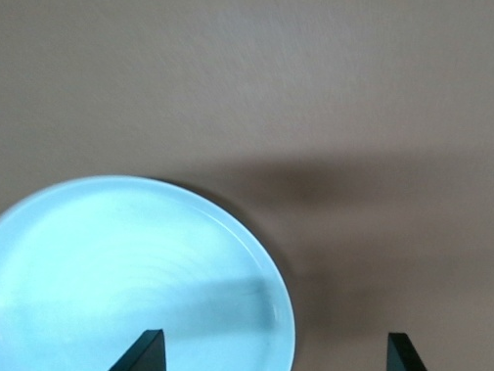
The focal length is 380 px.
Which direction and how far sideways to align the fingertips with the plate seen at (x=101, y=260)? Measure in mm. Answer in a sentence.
The off-center distance of the plate seen at (x=101, y=260) from the gripper centerline is 107 millimetres to the left.
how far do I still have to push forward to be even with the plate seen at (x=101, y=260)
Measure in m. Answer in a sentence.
For the fingertips to be even with the plate seen at (x=101, y=260), the arm must advance 0.059 metres.
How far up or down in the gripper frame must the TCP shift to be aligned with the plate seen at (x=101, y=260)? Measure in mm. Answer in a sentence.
For the arm to point straight at the plate seen at (x=101, y=260), its up/down shift in the gripper frame is 20 millimetres up.
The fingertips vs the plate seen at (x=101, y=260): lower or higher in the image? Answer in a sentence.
The fingertips are lower in the image.
